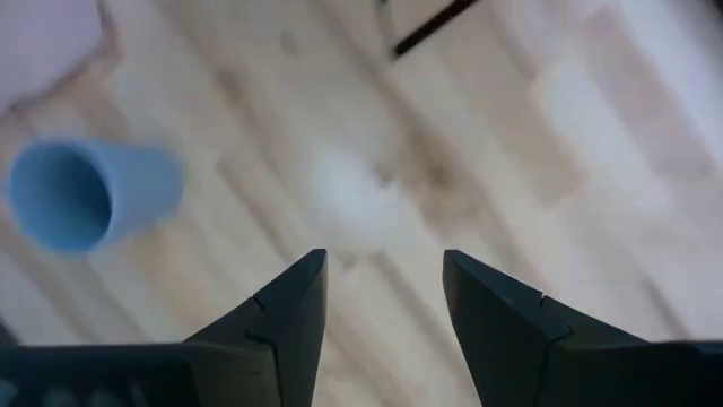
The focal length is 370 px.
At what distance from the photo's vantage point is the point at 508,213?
1.050 feet

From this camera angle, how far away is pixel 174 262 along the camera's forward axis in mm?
370

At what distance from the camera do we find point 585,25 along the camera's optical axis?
289 mm

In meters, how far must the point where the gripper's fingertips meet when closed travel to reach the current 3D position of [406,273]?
0.238

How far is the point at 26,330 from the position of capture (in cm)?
40.9

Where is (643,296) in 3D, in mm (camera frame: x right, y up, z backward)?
(246, -80, -317)

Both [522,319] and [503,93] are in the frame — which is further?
[503,93]

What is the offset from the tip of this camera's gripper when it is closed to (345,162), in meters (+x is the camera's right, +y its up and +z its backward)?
(-0.024, 0.056, -0.222)

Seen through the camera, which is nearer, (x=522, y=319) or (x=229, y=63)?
(x=522, y=319)

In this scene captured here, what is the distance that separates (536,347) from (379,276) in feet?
0.929

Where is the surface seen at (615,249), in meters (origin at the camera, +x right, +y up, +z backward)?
(0.218, -0.038, -0.314)

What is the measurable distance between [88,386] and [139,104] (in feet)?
1.242

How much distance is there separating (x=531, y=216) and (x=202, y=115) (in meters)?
0.310

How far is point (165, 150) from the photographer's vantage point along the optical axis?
0.351 meters

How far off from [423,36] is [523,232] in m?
0.188

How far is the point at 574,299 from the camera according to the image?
0.325 m

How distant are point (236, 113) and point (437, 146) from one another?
0.603ft

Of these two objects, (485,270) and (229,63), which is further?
(229,63)

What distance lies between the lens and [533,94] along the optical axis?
302 millimetres

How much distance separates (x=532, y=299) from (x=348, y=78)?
27.9 centimetres

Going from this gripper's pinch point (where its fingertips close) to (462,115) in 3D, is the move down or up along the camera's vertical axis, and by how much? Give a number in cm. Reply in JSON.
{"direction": "up", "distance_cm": 9.3}

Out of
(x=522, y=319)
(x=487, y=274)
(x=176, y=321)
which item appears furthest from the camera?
(x=176, y=321)

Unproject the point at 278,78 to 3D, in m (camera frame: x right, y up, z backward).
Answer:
(-0.073, 0.112, -0.327)

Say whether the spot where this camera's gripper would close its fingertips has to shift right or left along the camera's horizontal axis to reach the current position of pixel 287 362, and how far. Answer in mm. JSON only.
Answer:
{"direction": "left", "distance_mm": 23}

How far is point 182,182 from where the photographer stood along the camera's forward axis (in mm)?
354

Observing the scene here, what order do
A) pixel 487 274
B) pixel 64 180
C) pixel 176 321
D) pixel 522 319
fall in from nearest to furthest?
pixel 522 319 < pixel 487 274 < pixel 64 180 < pixel 176 321

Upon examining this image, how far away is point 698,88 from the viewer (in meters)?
0.287
